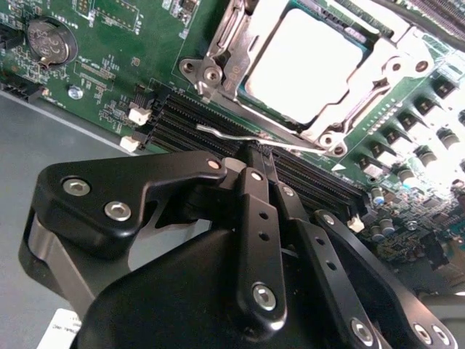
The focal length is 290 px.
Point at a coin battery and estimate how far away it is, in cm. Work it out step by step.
Pixel: (46, 41)
Edge pixels: (29, 48), (73, 33)
Span in pixels = √((73 − 29)² + (48 − 33)²) = 46 px
Actual span ≈ 2.4 cm
Depth = focal length × actual span ÷ span in pixels = 290 × 2.4 ÷ 46 = 15.1 cm
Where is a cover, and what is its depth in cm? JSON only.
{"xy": [227, 43], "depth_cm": 12.9}
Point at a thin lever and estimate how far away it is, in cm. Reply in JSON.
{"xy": [240, 138], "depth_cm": 16.4}
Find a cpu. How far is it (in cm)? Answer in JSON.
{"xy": [304, 62], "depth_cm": 12.8}
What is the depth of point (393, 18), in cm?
11.8
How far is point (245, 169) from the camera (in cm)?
12.0
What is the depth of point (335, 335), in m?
0.064
